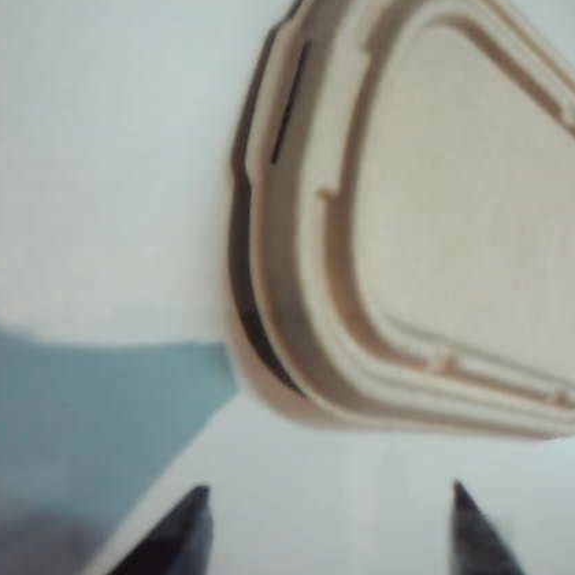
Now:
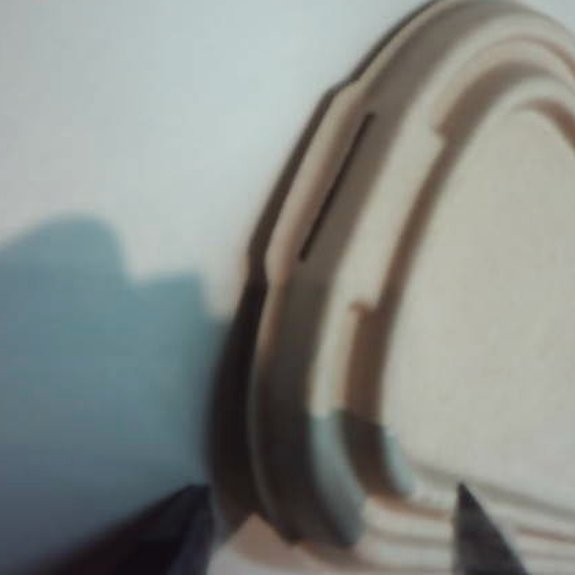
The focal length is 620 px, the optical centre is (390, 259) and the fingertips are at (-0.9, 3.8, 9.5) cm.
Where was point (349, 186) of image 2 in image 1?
[300, 101]
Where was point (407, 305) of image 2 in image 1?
[363, 191]
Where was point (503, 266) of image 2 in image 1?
[442, 160]
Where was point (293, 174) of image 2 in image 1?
[255, 98]
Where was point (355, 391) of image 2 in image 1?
[333, 260]
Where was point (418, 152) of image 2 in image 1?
[350, 66]
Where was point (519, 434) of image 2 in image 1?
[483, 304]
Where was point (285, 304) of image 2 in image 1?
[266, 198]
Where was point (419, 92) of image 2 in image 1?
[343, 18]
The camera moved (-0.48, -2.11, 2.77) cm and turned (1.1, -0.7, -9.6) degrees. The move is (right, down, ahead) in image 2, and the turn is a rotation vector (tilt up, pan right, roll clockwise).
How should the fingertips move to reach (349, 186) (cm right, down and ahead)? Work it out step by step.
In image 1: (300, 101)
Lens distortion: small
Without the rotation = (300, 101) rotated by (-1.1, 0.7, 9.6) degrees = (335, 102)
Shift in y = 102 − 186 = -84 px
Pixels from centre = 102 − 259 = -157 px
Depth = (focal length × move down − pixels from centre × move ahead) ÷ shift = (620 × (-2.11) − (-157) × 2.77) ÷ (-84) = (-1308.2 − (-434.89)) ÷ (-84) = -873.31 ÷ (-84) = 10.4 cm
Right of the camera = (x − centre x) × depth ÷ focal length = (349 − 390) × 10.4 ÷ 620 = -0.7 cm
Down from the camera = (y − centre y) × depth ÷ focal length = (186 − 259) × 10.4 ÷ 620 = -1.2 cm
From the fingertips = (right, down, depth) − fingertips = (-0.7, -1.2, 10.4) − (-0.9, 3.8, 9.5) = (0.2, -5.0, 0.9) cm
Between the fingers? no
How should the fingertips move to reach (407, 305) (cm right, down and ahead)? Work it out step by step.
In image 1: (363, 191)
Lens distortion: small
Without the rotation = (363, 191) rotated by (-1.1, 0.7, 9.6) degrees = (381, 200)
Shift in y = 200 − 305 = -105 px
Pixels from centre = 200 − 259 = -59 px
Depth = (focal length × move down − pixels from centre × move ahead) ÷ shift = (620 × (-2.11) − (-59) × 2.77) ÷ (-105) = (-1308.2 − (-163.43)) ÷ (-105) = -1144.77 ÷ (-105) = 10.9 cm
Right of the camera = (x − centre x) × depth ÷ focal length = (407 − 390) × 10.9 ÷ 620 = 0.3 cm
Down from the camera = (y − centre y) × depth ÷ focal length = (305 − 259) × 10.9 ÷ 620 = 0.8 cm
From the fingertips = (right, down, depth) − fingertips = (0.3, 0.8, 10.9) − (-0.9, 3.8, 9.5) = (1.2, -3.0, 1.4) cm
Between the fingers? no
